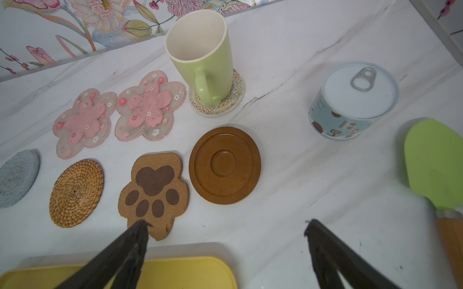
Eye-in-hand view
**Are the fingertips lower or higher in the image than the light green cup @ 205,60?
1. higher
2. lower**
2

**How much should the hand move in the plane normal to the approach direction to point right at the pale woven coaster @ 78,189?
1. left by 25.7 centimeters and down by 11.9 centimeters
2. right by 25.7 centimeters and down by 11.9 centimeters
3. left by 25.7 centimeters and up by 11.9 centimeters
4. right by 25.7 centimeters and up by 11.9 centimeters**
1

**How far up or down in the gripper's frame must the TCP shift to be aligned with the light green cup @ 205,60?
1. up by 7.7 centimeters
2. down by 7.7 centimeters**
1

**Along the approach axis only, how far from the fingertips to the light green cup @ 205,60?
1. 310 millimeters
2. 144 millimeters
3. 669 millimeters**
2

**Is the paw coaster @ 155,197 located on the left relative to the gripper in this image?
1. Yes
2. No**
1

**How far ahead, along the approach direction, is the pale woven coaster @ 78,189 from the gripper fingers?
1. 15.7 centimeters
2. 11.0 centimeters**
1

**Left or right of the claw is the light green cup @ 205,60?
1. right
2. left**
2

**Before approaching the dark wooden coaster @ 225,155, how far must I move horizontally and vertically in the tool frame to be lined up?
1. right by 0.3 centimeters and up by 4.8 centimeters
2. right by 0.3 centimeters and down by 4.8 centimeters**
2

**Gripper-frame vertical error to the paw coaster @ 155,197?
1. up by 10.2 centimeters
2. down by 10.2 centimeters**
2

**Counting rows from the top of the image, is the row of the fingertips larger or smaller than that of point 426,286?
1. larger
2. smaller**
2

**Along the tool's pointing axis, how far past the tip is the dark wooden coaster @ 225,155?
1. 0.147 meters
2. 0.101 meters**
1

